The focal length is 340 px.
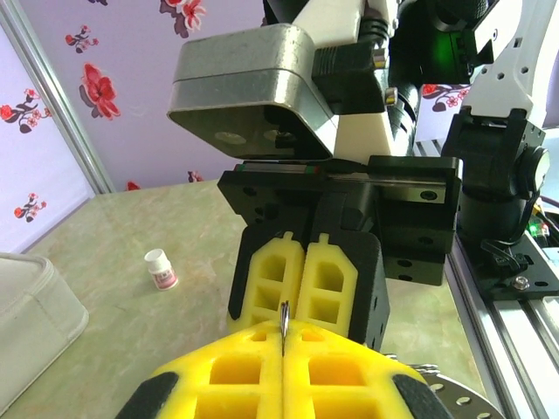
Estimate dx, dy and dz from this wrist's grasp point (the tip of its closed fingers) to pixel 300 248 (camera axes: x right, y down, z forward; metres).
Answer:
(0.007, -0.015, 0.037)

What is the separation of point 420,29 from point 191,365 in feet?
0.649

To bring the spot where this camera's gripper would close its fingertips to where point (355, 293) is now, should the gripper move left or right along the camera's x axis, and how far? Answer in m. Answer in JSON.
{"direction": "right", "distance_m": 0.025}

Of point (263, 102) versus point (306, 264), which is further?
point (306, 264)

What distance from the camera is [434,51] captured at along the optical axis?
7.54 inches

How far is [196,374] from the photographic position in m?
0.064

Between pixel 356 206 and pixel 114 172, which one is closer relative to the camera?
pixel 356 206

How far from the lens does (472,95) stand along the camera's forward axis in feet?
1.091

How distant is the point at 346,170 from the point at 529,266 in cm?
32.0

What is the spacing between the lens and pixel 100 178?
2.741 feet

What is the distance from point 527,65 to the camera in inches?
11.90

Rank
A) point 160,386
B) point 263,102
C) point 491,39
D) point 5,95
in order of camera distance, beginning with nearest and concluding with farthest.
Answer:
point 160,386 < point 263,102 < point 491,39 < point 5,95

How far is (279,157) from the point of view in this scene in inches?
4.83

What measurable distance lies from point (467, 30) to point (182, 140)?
674 millimetres

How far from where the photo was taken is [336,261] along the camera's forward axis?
12.1cm

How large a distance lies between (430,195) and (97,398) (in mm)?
366

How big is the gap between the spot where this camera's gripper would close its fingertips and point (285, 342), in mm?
19

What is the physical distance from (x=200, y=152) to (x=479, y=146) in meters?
0.588

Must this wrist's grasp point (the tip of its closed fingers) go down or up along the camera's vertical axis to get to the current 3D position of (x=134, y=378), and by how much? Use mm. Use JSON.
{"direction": "down", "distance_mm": 142}

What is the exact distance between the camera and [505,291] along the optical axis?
33.0cm

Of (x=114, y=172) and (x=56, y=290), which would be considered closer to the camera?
(x=56, y=290)

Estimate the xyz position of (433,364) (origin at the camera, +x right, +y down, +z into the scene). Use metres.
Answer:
(0.132, 0.133, 0.291)

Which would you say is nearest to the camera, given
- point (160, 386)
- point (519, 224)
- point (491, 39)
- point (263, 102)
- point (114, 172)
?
point (160, 386)

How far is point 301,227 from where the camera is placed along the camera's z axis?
135mm

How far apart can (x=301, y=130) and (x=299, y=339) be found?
0.055m

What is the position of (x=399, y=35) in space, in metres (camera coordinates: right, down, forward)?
(0.066, -0.096, 0.188)

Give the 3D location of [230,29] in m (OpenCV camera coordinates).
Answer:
(-0.092, -0.335, 0.635)
